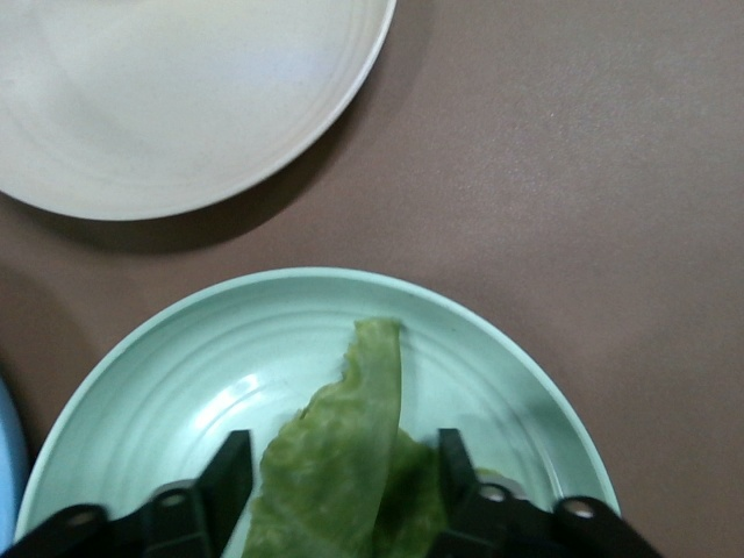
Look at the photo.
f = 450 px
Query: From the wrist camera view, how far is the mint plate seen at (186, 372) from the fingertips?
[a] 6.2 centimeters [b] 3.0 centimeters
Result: a
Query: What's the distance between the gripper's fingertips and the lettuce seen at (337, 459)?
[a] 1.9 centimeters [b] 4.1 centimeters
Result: a
